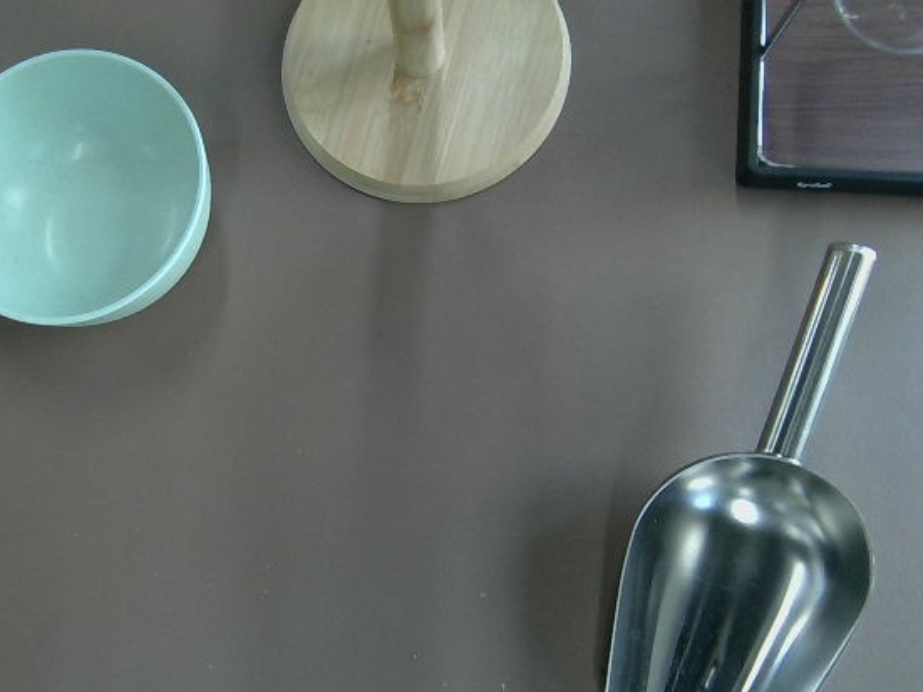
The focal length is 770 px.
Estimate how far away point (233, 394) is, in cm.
39.3
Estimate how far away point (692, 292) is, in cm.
37.8
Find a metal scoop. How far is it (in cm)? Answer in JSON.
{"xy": [741, 629], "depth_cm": 33.6}
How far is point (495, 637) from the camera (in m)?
0.363
